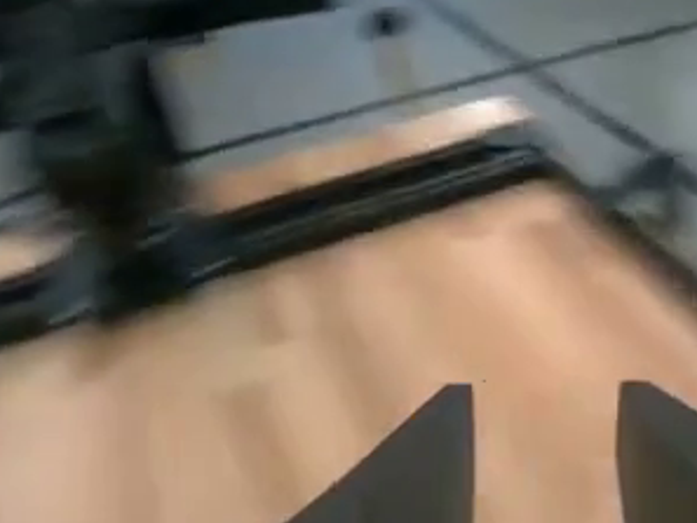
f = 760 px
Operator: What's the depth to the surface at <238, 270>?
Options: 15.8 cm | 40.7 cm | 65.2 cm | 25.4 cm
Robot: 65.2 cm
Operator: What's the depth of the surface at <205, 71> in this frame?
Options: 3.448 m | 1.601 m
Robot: 3.448 m
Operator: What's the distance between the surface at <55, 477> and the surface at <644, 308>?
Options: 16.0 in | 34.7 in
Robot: 16.0 in
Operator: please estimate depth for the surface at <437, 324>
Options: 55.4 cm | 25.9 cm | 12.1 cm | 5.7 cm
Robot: 55.4 cm
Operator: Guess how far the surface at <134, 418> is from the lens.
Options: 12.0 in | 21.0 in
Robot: 21.0 in
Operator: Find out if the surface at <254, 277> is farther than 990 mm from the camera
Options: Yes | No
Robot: No
